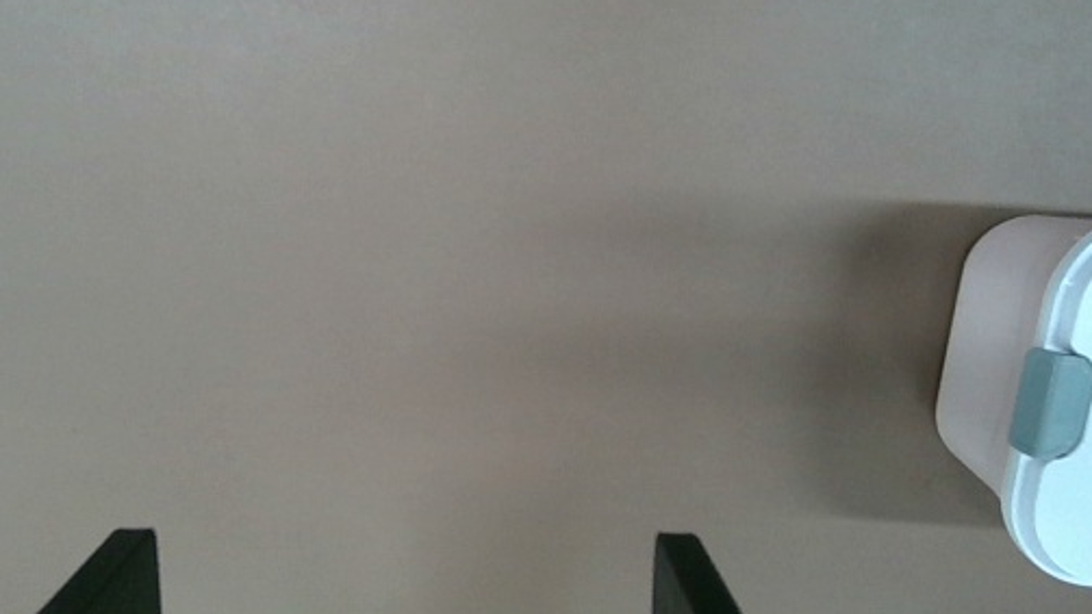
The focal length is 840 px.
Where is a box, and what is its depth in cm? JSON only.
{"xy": [1060, 406], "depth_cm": 48.8}
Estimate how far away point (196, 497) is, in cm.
68.0
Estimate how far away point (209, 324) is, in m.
0.651
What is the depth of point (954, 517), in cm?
67.6
